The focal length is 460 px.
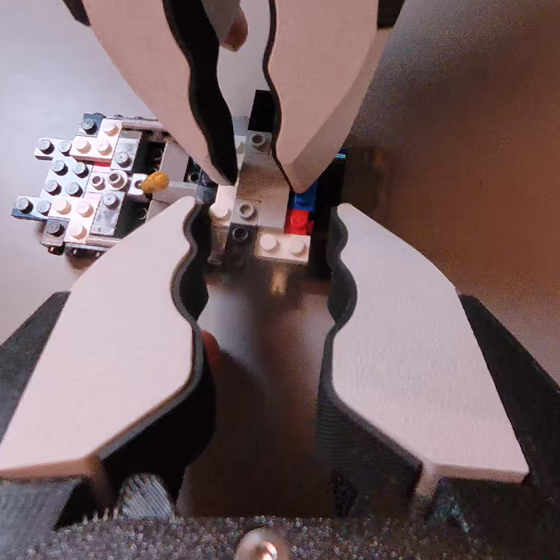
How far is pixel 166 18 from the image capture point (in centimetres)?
9.6

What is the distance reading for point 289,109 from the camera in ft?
0.346

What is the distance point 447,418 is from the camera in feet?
0.233

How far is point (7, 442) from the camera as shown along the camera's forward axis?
6.5 centimetres

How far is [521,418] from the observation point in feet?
0.235

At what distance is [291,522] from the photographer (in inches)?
2.15

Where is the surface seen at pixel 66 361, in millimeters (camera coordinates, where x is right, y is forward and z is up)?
(-36, 77, -13)

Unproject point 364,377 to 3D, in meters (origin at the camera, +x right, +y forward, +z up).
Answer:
(0.014, 0.077, -0.015)

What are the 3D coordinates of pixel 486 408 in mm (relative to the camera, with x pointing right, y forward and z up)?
(32, 73, -19)

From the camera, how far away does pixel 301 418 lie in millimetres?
140

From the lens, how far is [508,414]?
0.237ft

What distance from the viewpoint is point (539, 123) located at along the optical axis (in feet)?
0.531
